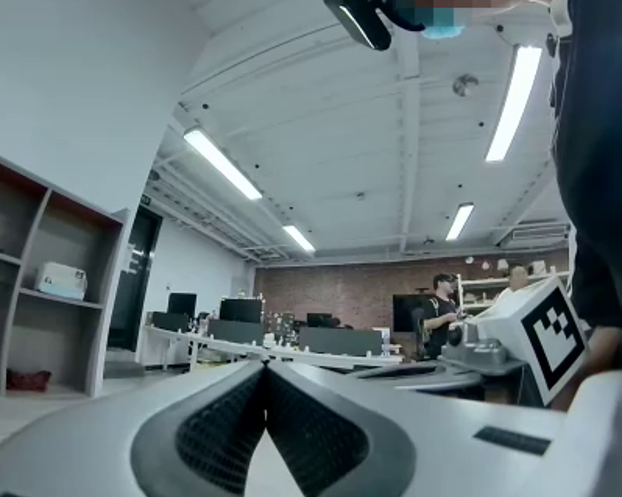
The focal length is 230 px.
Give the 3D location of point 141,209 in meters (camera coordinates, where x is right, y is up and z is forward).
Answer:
(-2.731, 0.655, 3.160)

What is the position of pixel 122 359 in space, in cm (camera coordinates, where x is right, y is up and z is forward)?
(-267.3, -166.9, 254.1)

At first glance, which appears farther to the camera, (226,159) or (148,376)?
(148,376)

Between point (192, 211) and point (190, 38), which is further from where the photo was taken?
point (192, 211)

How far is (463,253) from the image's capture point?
4.539 meters

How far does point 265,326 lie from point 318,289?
2398mm

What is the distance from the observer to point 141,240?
3193 millimetres

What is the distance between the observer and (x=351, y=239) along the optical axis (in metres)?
4.646

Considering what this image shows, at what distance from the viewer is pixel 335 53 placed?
1515 millimetres

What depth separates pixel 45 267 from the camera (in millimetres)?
377

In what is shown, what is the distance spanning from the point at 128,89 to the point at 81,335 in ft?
3.282

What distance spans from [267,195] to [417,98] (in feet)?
7.622

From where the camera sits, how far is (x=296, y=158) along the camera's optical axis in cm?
265.0

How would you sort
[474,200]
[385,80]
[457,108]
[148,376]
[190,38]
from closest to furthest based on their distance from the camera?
[190,38], [385,80], [457,108], [148,376], [474,200]

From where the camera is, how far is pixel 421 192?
3.286 m

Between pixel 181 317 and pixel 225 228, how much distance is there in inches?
75.17

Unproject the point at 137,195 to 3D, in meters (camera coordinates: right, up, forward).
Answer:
(-0.683, 0.219, 0.767)

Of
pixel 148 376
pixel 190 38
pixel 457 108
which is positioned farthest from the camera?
pixel 148 376

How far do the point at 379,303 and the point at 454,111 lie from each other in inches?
140.06

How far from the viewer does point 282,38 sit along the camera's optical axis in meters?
1.371

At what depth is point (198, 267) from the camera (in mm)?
4088

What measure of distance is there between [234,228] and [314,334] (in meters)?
2.526

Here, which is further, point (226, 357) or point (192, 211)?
point (192, 211)
